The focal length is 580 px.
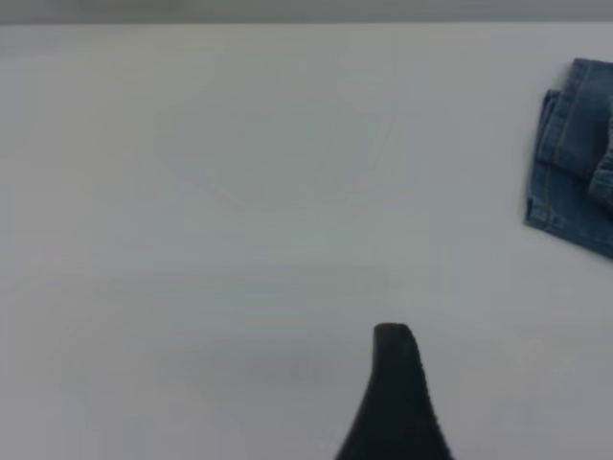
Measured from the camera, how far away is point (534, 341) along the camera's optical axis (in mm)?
468

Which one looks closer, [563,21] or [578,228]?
[578,228]

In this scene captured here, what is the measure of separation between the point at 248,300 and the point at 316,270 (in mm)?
64

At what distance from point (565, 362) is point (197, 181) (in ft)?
1.177

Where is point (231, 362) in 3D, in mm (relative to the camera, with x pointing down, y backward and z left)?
(96, -456, 63)

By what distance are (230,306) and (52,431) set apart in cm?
15.7

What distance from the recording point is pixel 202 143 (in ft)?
1.963

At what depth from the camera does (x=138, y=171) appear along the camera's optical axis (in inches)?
22.63

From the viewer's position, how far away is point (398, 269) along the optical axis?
1.665 ft

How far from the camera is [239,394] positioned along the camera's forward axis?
1.450 ft

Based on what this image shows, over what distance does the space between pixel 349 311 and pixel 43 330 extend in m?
0.245

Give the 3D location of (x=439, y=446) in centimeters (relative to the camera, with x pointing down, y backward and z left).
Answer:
(2.9, -8.3, -1.8)

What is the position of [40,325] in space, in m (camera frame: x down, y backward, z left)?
(0.069, -0.475, 0.218)

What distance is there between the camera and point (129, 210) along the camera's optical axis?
1.791 feet

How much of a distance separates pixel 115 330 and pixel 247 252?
0.126m

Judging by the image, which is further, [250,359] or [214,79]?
[214,79]

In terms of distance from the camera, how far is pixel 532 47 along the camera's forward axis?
69.1cm

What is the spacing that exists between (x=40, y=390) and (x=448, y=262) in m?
0.342

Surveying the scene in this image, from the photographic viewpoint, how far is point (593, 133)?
1.933 ft

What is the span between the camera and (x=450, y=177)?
1.869 feet
